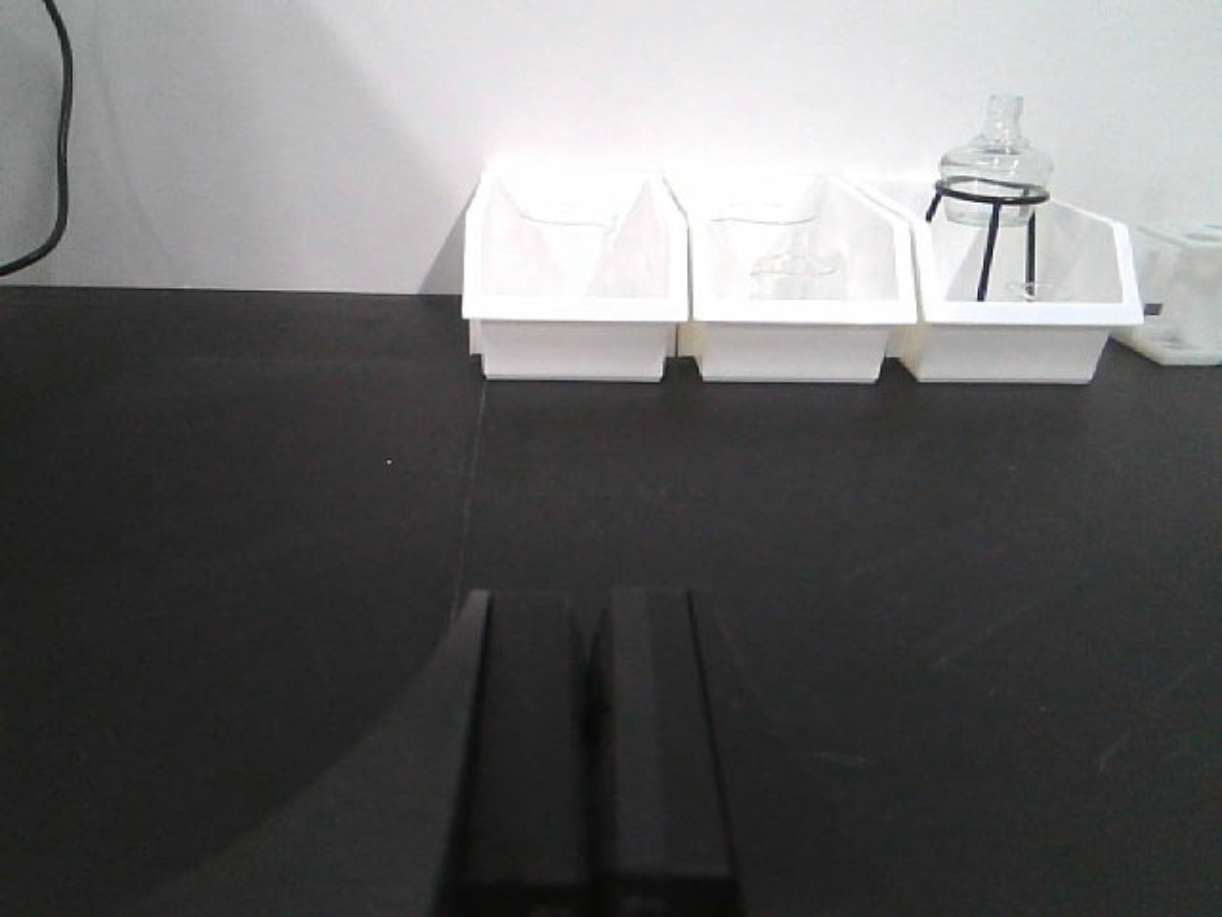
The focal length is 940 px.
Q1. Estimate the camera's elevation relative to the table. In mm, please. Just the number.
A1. 258

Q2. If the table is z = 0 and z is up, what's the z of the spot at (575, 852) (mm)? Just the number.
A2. 196

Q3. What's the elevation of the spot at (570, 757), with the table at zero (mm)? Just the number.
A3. 195

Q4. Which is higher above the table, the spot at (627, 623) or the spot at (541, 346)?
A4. spot at (627, 623)

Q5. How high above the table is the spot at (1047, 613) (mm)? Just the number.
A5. 0

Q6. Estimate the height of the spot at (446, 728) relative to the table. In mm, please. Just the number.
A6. 196

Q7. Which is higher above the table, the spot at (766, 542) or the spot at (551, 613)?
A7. spot at (551, 613)

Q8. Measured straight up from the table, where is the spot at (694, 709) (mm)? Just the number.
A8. 196

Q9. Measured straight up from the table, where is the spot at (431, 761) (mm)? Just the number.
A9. 198

